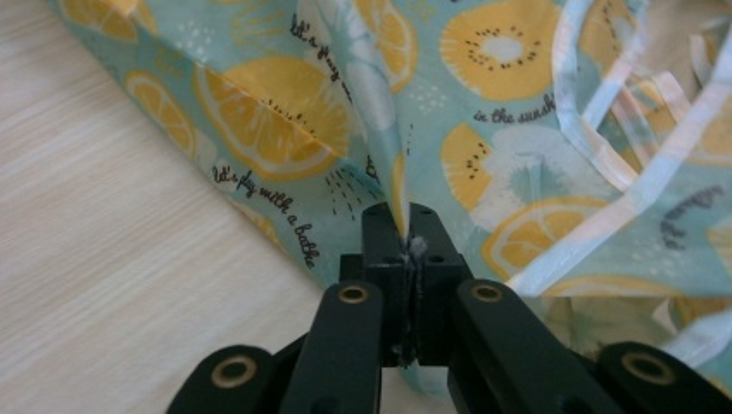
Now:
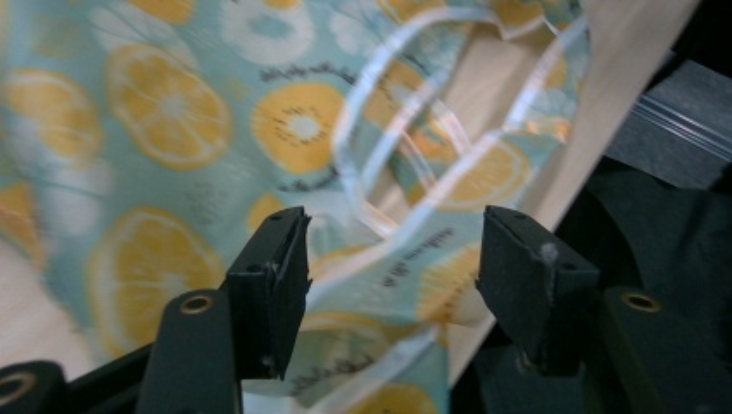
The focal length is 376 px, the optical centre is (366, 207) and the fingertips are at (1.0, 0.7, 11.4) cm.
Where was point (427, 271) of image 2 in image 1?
[715, 235]
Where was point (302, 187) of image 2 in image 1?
[506, 118]
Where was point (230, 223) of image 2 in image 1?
[422, 158]
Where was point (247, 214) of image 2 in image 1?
[440, 148]
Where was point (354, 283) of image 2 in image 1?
[623, 242]
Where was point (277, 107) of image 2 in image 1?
[469, 29]
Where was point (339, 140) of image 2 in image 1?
[556, 62]
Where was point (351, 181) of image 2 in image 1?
[571, 119]
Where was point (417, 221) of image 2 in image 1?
[667, 175]
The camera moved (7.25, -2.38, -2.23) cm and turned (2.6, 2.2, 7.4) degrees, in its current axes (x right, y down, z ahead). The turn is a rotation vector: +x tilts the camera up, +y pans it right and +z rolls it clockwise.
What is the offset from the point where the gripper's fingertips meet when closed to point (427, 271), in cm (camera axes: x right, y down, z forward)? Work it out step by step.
Match in image 1: (715, 235)
Lens distortion: small
Without the rotation = (715, 235) rotated by (-2.6, -2.2, -7.4) degrees = (691, 208)
Parallax in x = 691 - 427 = 264 px
Pixels from centre = 691 - 366 = 325 px
Depth = (focal length * move right - pixels from centre * move ahead) / parallax = (376 * 7.25 - 325 * (-2.23)) / 264 = (2726 - (-724.75)) / 264 = 3450.75 / 264 = 13.1 cm
Right of the camera = (x - centre x) * depth / focal length = (427 - 366) * 13.1 / 376 = 2.1 cm
Down from the camera = (y - centre y) * depth / focal length = (271 - 207) * 13.1 / 376 = 2.2 cm
From the fingertips = (right, down, depth) - fingertips = (2.1, 2.2, 13.1) - (1.0, 0.7, 11.4) = (1.1, 1.5, 1.7) cm
Between the fingers? no
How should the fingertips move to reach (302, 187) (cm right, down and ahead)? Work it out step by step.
Match in image 1: (506, 118)
Lens distortion: small
Without the rotation = (506, 118) rotated by (-2.6, -2.2, -7.4) degrees = (477, 121)
Parallax in x = 477 - 302 = 175 px
Pixels from centre = 477 - 366 = 111 px
Depth = (focal length * move right - pixels from centre * move ahead) / parallax = (376 * 7.25 - 111 * (-2.23)) / 175 = (2726 - (-247.53)) / 175 = 2973.53 / 175 = 17.0 cm
Right of the camera = (x - centre x) * depth / focal length = (302 - 366) * 17.0 / 376 = -2.9 cm
Down from the camera = (y - centre y) * depth / focal length = (187 - 207) * 17.0 / 376 = -0.9 cm
From the fingertips = (right, down, depth) - fingertips = (-2.9, -0.9, 17.0) - (1.0, 0.7, 11.4) = (-3.9, -1.6, 5.6) cm
Between the fingers? no
